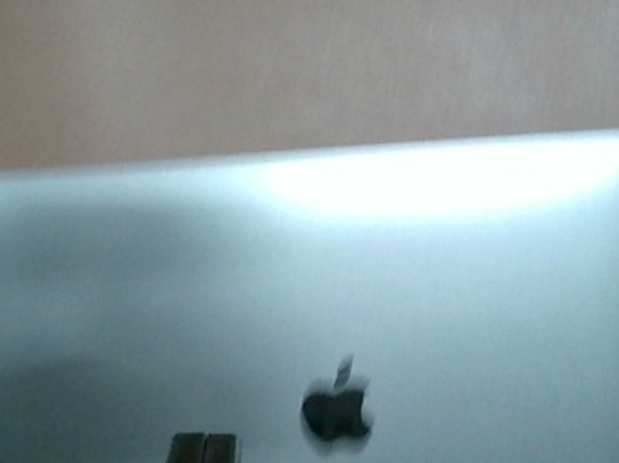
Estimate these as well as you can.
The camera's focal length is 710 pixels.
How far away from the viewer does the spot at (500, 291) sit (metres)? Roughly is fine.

around 0.31 m

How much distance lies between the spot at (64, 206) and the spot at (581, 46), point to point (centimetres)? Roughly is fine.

around 23 cm

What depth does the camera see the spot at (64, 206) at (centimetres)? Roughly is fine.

around 28 cm

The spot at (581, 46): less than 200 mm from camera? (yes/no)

no

